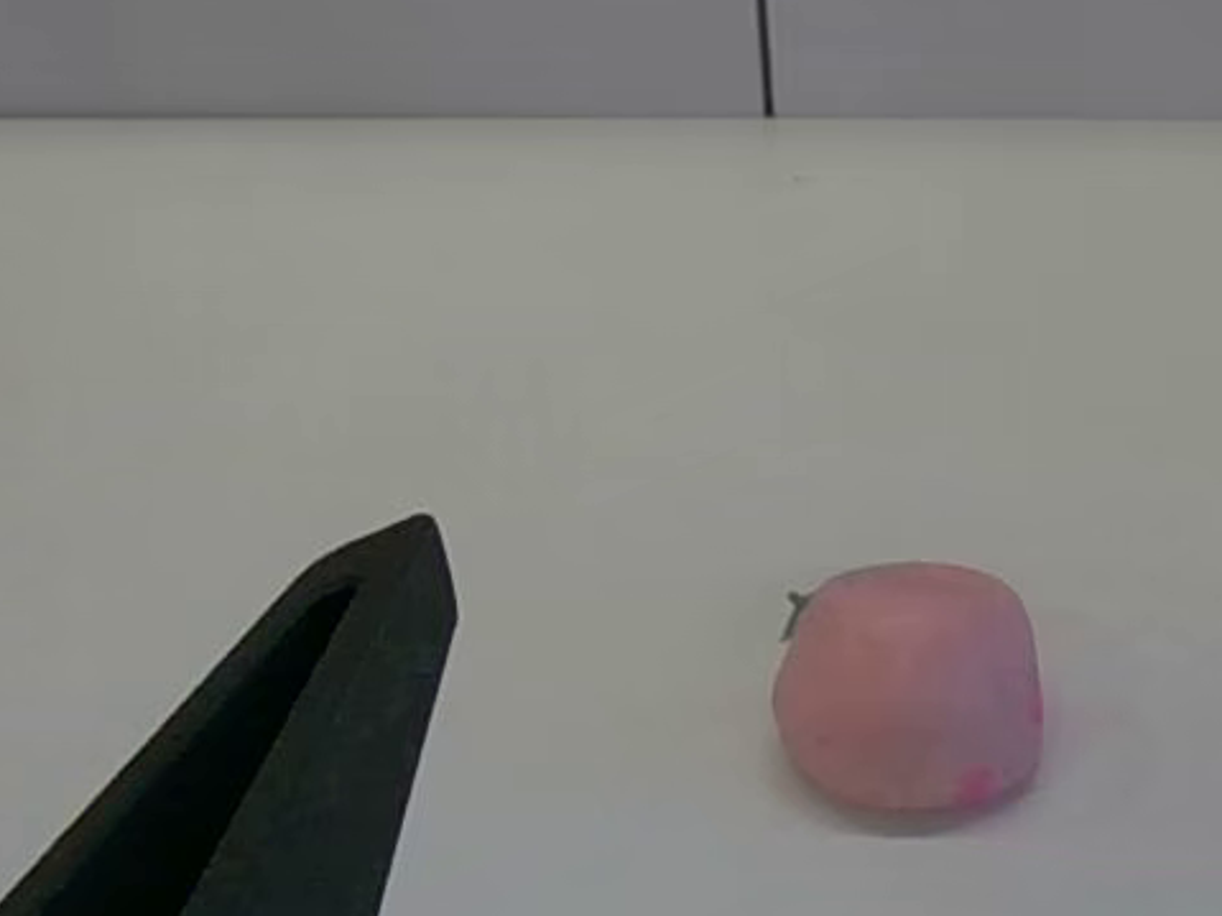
Q1. Which side of the peach do I nudge, left or right, so it ends up closer to the middle of the image?
A1. Right

Q2. Which way does the peach travel if it's shoved outward, away from the photo's middle, right or left?
A2. Right

